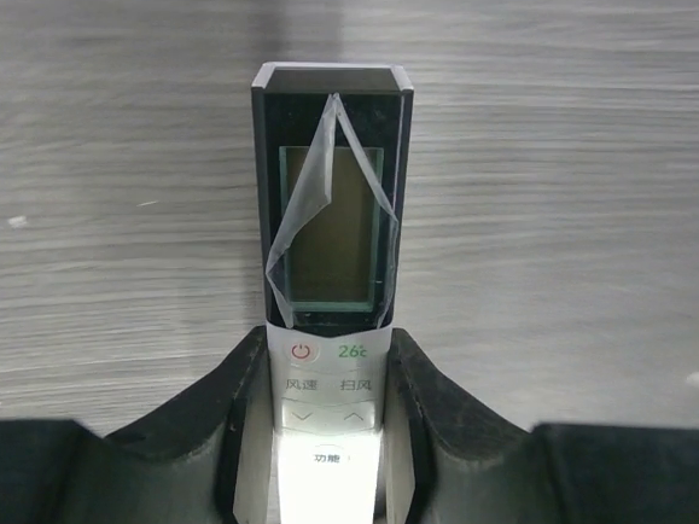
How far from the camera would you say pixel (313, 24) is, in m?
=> Pixel (313, 24) sits 0.141 m from the camera.
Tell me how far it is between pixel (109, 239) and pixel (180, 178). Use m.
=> Between pixel (109, 239) and pixel (180, 178), the distance is 0.030 m.
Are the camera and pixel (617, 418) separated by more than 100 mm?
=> yes
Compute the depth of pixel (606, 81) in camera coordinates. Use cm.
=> From the viewpoint of this photo, pixel (606, 81) is 17.1 cm away.
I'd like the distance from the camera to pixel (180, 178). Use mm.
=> The depth of pixel (180, 178) is 152 mm.
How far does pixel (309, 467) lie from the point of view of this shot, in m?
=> From the viewpoint of this photo, pixel (309, 467) is 0.140 m away.
